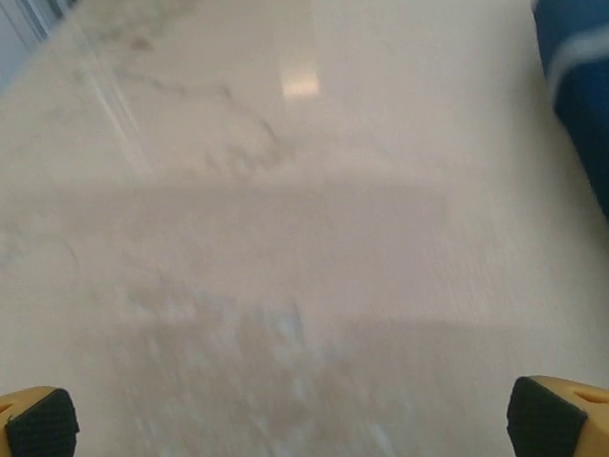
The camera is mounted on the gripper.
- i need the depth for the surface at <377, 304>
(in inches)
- approx. 6.5 in
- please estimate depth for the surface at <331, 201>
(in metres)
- approx. 0.199 m
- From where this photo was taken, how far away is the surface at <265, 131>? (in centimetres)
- approx. 23.6 cm
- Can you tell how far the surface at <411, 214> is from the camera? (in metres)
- approx. 0.189 m
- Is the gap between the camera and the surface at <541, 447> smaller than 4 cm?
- no
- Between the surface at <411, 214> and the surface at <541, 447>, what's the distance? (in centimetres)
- approx. 11.6 cm
